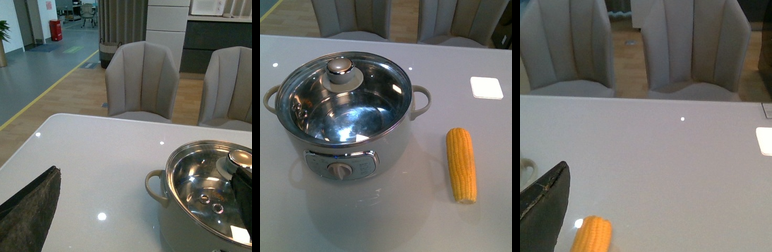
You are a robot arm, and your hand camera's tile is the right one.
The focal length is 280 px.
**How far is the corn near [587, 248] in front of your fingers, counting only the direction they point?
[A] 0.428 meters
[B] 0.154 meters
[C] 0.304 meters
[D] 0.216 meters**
B

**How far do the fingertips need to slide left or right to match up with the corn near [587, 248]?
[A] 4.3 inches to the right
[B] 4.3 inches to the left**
B

